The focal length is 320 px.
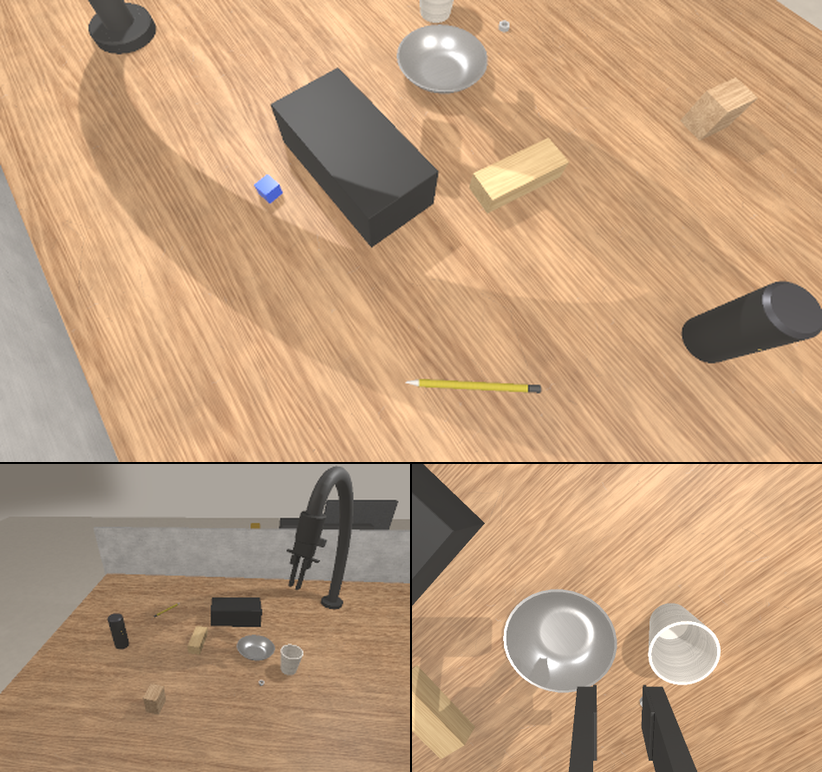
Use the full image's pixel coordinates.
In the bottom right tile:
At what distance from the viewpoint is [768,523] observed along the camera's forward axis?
36.1 cm

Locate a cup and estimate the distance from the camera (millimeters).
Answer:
(681, 645), 391 millimeters

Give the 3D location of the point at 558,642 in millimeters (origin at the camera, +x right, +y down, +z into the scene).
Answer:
(-74, 30, 406)

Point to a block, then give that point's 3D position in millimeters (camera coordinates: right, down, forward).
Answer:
(428,712), at (-241, 120, 405)

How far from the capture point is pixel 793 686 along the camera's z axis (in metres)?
0.439

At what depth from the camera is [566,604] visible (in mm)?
384

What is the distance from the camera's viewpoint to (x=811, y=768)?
48.9cm

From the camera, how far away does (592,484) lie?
0.341 meters

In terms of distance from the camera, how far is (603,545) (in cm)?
36.6

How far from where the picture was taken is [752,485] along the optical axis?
1.136 feet

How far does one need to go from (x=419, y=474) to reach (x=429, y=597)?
0.147 m

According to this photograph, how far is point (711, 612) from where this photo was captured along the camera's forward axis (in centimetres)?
39.9

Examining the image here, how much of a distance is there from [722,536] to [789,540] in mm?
73

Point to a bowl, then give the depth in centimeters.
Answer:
(560, 640), 40.5 centimeters

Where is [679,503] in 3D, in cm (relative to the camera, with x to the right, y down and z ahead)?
(6.7, -12.4, 35.1)
